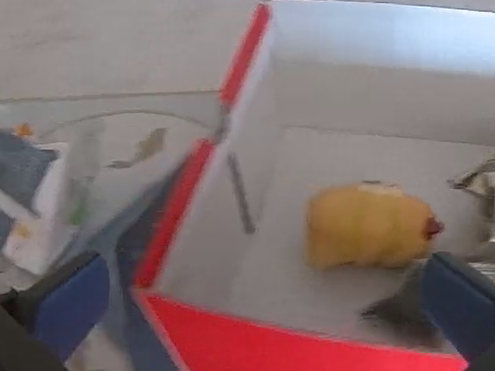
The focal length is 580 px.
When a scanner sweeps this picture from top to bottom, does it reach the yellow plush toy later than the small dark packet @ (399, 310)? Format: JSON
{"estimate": "no"}
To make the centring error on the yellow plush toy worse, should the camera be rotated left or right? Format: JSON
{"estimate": "left"}
